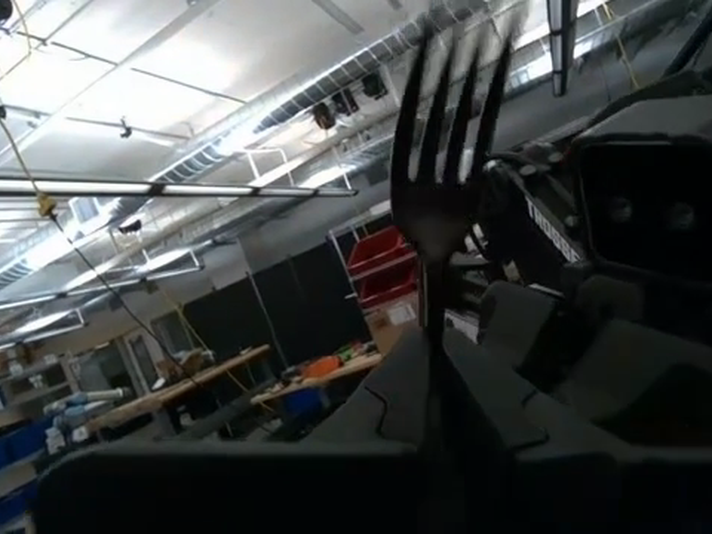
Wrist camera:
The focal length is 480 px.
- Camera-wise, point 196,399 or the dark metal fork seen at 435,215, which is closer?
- the dark metal fork seen at 435,215
